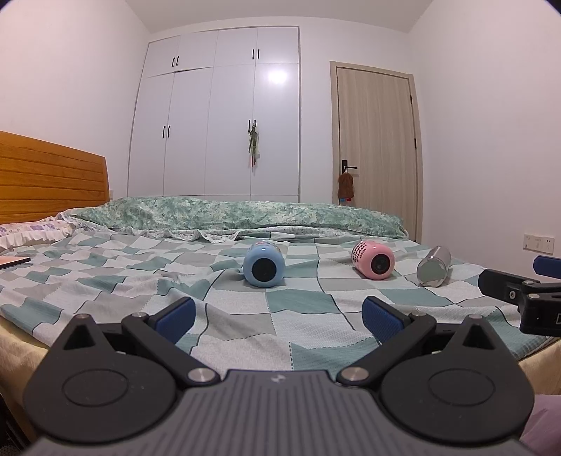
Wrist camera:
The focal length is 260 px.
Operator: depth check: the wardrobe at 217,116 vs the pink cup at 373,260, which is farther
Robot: the wardrobe
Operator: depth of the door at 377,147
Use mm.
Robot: about 2246 mm
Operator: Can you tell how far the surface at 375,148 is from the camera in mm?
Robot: about 2248 mm
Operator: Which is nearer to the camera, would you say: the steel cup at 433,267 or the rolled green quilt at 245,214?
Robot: the steel cup
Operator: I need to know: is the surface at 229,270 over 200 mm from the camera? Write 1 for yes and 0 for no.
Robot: 1
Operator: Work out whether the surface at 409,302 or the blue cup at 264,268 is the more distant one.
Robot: the blue cup at 264,268
